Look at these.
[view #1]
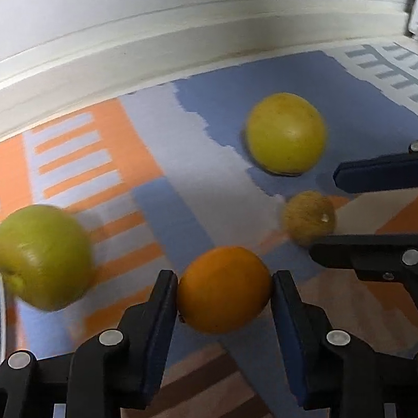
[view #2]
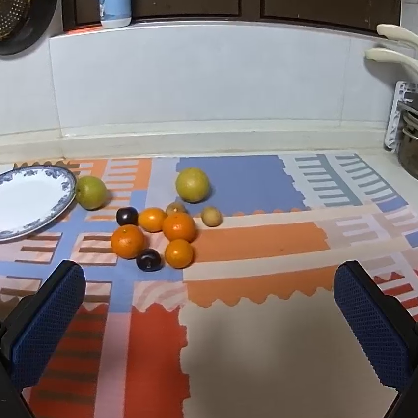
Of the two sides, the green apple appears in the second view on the left.
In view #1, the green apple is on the left.
